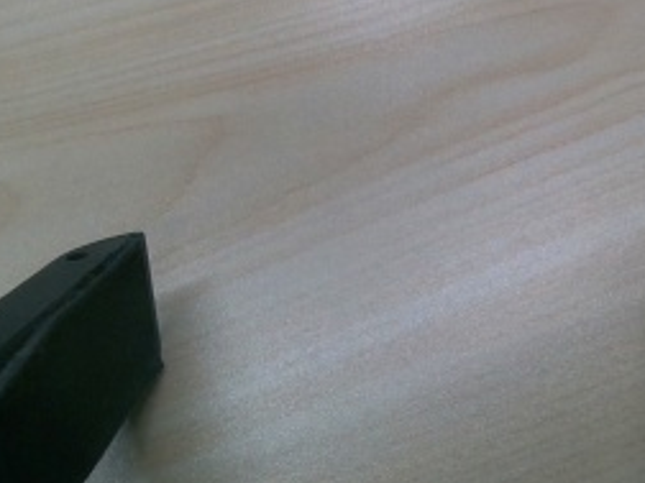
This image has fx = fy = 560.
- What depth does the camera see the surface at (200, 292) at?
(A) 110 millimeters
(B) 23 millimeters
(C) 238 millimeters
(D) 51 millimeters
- A
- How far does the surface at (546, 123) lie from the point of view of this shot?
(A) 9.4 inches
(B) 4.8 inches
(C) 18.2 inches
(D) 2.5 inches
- B
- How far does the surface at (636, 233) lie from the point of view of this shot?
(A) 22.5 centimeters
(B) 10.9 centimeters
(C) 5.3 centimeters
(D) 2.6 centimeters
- B
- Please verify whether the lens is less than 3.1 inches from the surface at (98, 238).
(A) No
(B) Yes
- A
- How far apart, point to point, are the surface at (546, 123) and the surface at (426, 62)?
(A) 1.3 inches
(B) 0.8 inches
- A
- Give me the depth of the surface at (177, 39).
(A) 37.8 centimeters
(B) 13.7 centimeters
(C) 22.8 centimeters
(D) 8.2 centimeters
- B
